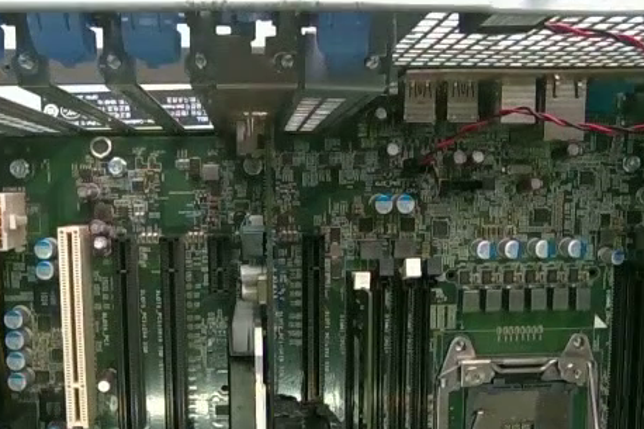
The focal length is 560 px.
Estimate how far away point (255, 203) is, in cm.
24.3
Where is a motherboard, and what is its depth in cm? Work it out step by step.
Location: (376, 276)
Endpoints: (6, 291), (617, 297)
Apparent span = √((617 - 6)² + (297 - 291)²) = 611 px
Actual span ≈ 27.6 cm
Depth = focal length · actual span / apparent span = 560 · 27.6 / 611 = 25.3 cm
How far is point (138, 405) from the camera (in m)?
0.247
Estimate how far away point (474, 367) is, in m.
0.249
